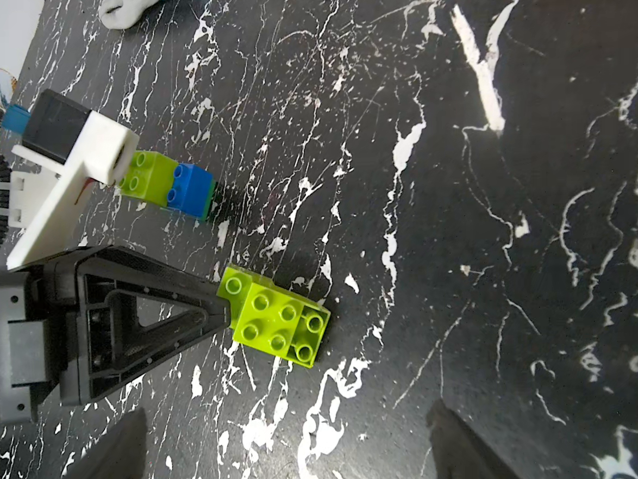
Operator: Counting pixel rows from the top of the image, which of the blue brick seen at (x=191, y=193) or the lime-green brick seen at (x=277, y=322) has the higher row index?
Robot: the lime-green brick
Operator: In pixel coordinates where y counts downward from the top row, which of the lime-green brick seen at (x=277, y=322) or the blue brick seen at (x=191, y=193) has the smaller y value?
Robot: the blue brick
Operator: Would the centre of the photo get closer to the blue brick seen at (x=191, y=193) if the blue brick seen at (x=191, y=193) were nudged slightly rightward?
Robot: yes
